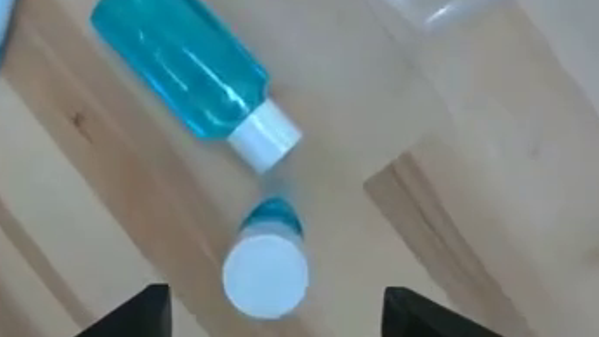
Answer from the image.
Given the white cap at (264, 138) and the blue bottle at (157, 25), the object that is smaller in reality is the white cap.
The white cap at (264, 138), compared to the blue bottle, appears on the right side in the image.
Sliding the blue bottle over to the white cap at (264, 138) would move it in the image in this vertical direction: down.
